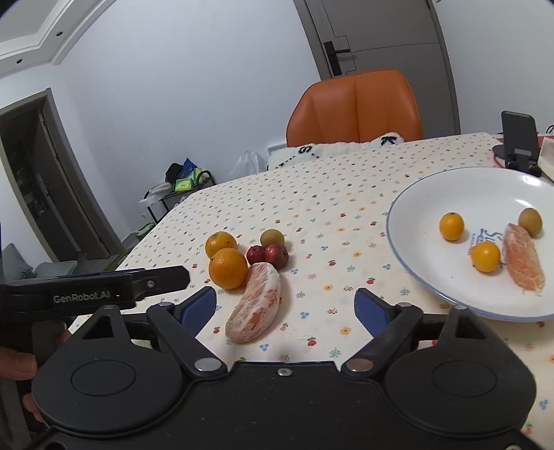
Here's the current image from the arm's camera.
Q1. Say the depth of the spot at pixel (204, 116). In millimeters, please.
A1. 1708 millimeters

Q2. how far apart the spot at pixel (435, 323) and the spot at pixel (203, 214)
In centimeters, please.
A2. 44.1 centimeters

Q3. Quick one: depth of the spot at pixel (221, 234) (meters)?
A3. 0.297 meters

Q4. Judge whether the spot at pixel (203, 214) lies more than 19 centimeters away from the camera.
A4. yes

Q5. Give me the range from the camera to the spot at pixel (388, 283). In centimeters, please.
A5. 19.8 centimeters

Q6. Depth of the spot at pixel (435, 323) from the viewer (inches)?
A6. 3.0 inches

